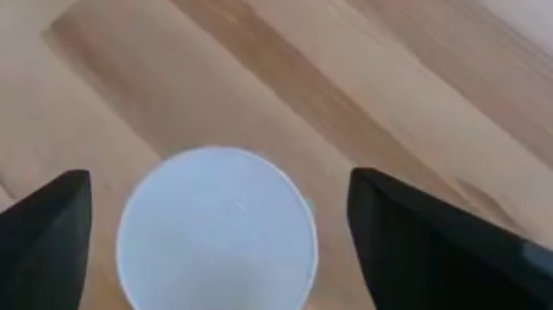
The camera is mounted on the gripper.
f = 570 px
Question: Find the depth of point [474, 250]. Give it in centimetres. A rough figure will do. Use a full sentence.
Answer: Point [474, 250] appears at a camera distance of 8 cm.

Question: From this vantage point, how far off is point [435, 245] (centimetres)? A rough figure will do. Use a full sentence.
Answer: The z-distance from the camera to point [435, 245] is 8 cm.

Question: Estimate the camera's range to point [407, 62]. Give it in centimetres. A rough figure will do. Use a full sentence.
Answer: The range from the camera to point [407, 62] is 21 cm.

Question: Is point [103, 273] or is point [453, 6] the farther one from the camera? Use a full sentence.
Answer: When point [103, 273] and point [453, 6] are compared by camera distance, the farther is point [453, 6].

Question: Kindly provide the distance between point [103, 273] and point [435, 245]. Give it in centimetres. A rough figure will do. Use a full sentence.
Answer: Point [435, 245] lies at a distance from point [103, 273] of about 13 cm.

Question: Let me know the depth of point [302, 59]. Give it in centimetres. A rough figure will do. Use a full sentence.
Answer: Point [302, 59] sits 20 cm from the camera.

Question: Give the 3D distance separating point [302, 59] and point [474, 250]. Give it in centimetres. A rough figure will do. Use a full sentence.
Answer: The real-world distance between point [302, 59] and point [474, 250] is approximately 14 cm.

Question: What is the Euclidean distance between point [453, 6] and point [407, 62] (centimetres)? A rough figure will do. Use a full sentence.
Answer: The actual distance between point [453, 6] and point [407, 62] is close to 3 cm.

